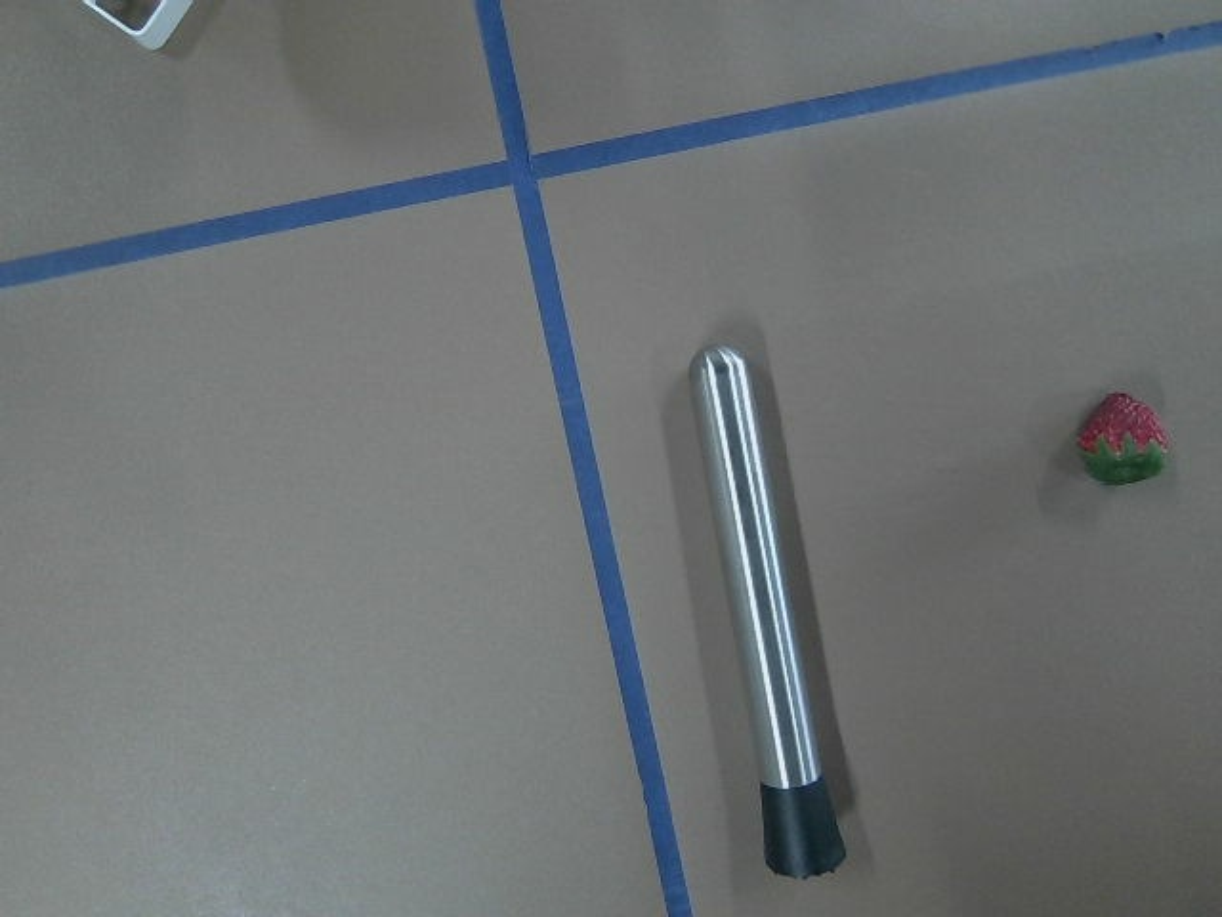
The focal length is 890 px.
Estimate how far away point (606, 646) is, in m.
0.362
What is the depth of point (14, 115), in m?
0.340
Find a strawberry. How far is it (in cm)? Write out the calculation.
Location: (1121, 440)
Opposite edges: (1092, 412), (1154, 474)
Size in pixels = √((1154 - 1092)² + (474 - 412)²) = 88 px
True size ≈ 3.3 cm
Depth = focal length × true size / size in pixels = 890 × 3.3 / 88 = 33.4 cm
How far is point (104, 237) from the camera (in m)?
0.344
